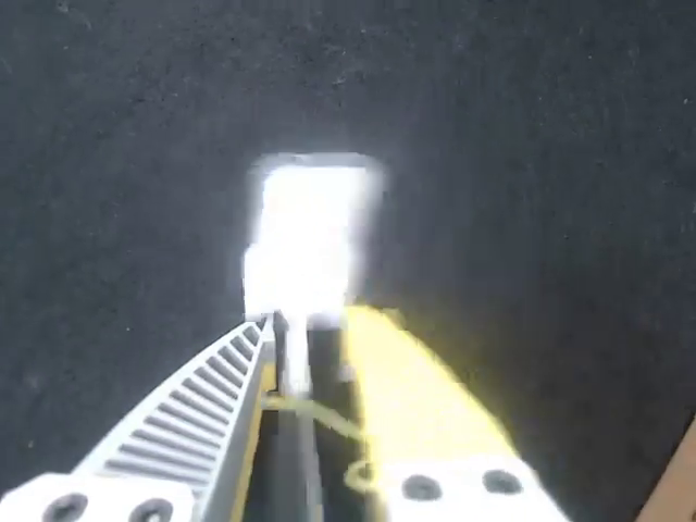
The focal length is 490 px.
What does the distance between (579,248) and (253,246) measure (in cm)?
8.5

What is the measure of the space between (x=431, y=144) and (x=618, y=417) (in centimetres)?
8.2

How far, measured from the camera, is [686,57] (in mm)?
148

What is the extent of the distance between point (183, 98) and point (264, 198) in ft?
0.12

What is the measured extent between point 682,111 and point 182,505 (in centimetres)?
16.1

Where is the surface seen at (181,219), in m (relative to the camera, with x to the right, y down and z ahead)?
(-0.040, -0.009, 0.128)

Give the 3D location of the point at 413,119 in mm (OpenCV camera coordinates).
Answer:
(22, -37, 138)

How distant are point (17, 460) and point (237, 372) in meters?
0.06

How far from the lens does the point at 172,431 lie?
0.286 ft

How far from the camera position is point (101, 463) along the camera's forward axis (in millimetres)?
78

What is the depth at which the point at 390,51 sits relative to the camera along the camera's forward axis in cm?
14.3

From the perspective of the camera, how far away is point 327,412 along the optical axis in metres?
0.11

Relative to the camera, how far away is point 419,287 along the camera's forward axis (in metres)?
0.13

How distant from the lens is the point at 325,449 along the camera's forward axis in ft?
0.36

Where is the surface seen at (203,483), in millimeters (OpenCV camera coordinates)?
(-21, 36, 78)

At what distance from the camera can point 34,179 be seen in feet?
0.42

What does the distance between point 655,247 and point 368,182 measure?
0.08 metres

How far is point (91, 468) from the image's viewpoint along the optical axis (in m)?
0.08
